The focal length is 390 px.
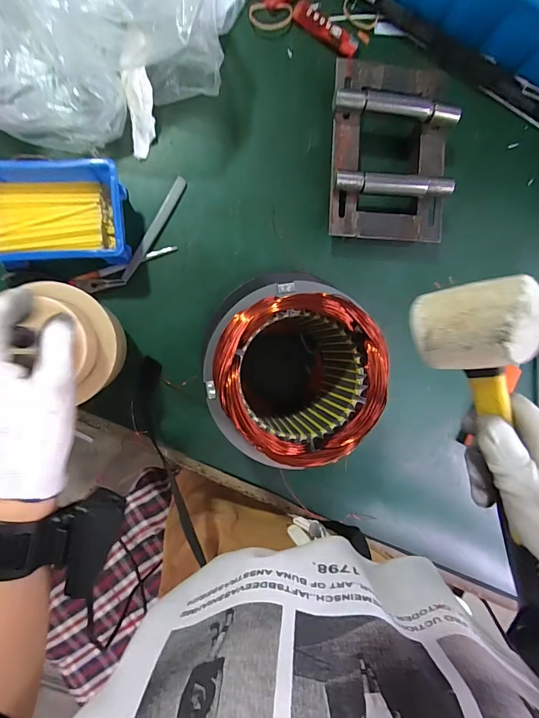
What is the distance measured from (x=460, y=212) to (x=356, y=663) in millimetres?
495

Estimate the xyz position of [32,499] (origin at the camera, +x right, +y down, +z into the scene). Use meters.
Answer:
(-0.155, 0.092, 0.257)

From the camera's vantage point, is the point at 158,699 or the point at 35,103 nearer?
the point at 158,699

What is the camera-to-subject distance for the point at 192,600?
0.831 feet

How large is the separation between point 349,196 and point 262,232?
0.352 feet

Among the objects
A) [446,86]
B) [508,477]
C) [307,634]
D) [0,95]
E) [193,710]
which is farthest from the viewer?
[446,86]

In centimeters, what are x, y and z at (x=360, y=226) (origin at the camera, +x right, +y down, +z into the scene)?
(10.5, -15.2, 45.0)

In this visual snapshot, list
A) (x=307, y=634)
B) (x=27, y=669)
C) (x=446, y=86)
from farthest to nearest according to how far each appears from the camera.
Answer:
(x=446, y=86) > (x=27, y=669) > (x=307, y=634)

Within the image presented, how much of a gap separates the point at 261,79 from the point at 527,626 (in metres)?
0.57

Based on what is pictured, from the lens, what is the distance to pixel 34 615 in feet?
0.90

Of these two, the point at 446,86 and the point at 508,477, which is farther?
the point at 446,86

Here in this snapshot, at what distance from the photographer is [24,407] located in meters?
0.25

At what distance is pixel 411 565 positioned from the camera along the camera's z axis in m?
0.30

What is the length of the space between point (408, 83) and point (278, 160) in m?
0.17

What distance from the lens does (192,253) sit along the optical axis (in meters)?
0.47

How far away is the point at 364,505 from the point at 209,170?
0.46m

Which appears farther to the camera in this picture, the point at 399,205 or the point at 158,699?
the point at 399,205

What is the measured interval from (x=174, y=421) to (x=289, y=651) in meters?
0.31

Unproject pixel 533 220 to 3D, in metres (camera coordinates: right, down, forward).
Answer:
(0.340, -0.178, 0.506)

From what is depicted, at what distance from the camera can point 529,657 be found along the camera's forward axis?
0.24m

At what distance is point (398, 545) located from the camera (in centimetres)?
51.1

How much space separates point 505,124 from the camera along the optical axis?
497mm

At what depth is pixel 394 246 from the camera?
467 millimetres
